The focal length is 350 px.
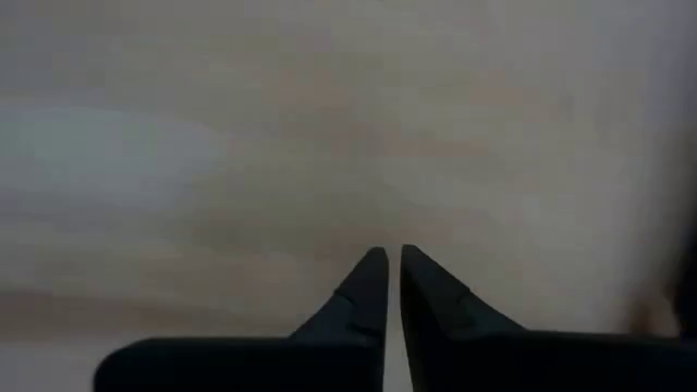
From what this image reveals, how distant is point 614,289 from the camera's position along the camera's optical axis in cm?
12.5

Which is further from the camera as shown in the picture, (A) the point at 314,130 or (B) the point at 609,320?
(B) the point at 609,320

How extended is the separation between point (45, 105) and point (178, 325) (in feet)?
0.248

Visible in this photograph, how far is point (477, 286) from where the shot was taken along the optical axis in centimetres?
12.1

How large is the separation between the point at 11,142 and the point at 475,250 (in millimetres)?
143

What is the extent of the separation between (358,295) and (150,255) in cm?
7.5

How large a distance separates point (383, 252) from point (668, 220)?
0.335ft

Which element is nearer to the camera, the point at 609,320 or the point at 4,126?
the point at 4,126

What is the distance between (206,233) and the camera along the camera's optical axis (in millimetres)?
110

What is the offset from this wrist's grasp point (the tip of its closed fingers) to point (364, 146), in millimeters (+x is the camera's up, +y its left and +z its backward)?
(34, 7, 2)

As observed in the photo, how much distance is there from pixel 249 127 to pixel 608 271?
130mm

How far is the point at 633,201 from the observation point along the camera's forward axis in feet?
0.388

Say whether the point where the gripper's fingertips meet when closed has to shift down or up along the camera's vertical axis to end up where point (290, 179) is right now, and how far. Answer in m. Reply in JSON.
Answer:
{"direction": "up", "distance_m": 0.024}

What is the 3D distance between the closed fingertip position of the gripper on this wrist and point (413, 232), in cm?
1.3

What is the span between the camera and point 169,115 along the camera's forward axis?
10.1cm

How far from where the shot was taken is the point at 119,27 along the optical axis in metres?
0.096

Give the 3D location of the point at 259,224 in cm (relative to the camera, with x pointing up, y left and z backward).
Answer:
(-0.8, 2.8, -11.0)

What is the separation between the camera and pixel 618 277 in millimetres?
124

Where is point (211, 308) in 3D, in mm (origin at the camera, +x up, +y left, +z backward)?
(-36, 45, -115)

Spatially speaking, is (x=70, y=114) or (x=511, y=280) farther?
(x=511, y=280)

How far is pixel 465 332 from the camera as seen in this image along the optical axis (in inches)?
2.22

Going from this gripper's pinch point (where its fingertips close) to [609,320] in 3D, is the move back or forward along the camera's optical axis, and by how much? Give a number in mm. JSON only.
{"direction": "forward", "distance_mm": 19}

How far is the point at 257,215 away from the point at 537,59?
97 mm

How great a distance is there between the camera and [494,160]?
0.112m

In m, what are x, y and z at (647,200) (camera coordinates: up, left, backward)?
(-0.001, -0.100, -0.119)
